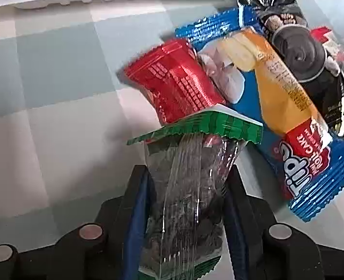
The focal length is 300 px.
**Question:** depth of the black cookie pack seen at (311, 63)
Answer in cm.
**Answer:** Around 17.4 centimeters.

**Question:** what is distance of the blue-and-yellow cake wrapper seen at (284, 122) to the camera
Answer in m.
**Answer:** The camera is 0.153 meters from the blue-and-yellow cake wrapper seen at (284, 122).

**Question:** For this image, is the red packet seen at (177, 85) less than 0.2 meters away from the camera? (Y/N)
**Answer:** Y

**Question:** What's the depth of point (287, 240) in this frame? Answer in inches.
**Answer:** 3.0 inches, roughly.

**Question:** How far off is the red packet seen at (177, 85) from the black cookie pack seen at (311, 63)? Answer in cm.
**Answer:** The distance is about 9.0 centimeters.

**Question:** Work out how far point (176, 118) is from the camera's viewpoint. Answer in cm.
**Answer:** About 16.2 centimeters.

